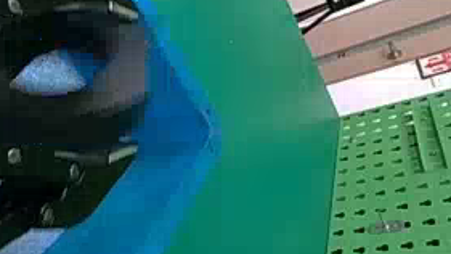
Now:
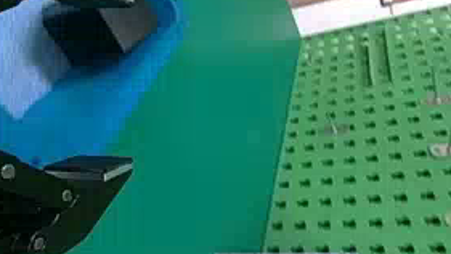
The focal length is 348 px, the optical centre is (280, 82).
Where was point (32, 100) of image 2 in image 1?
[42, 247]
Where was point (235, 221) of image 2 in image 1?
out of view
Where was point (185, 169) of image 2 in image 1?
out of view
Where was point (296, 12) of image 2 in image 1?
[332, 89]
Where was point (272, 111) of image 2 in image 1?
[314, 207]
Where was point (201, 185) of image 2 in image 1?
out of view
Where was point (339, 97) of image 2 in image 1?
[388, 186]
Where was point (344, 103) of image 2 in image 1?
[394, 194]
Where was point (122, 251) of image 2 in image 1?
out of view
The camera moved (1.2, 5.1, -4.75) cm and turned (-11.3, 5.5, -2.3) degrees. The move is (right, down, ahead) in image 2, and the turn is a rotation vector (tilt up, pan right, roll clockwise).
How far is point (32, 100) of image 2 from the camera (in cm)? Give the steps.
Same point in image 1: (42, 247)
Lens distortion: small
Corrected for the turn = (42, 247) rotated by (11.3, -5.5, 2.3) degrees = (3, 168)
Disparity in y = 168 - 100 = 68 px
Pixels from centre = 168 - 82 = 86 px
Depth = (focal length × move down - pixels from centre × move ahead) / disparity = (348 × 5.1 - 86 × (-4.75)) / 68 = (1774.8 - (-408.5)) / 68 = 2183.3 / 68 = 32.1 cm
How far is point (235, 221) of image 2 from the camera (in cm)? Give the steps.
Same point in image 1: out of view, so can't triangulate
Estimated depth ≈ 60.8 cm
